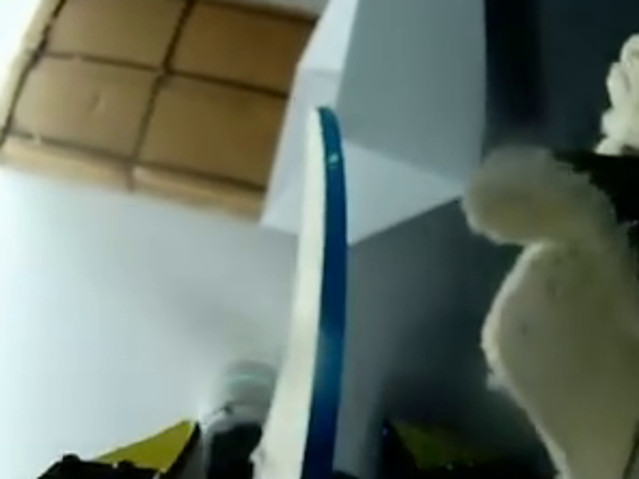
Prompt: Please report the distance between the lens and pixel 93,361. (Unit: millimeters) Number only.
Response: 1345

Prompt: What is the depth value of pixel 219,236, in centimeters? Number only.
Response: 151.6

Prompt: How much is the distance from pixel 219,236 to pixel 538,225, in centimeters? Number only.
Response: 143.8

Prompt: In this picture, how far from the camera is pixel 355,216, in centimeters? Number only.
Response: 55.4

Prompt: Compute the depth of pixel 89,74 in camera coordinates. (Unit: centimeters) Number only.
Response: 139.5

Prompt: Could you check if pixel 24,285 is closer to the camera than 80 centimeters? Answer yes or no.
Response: No

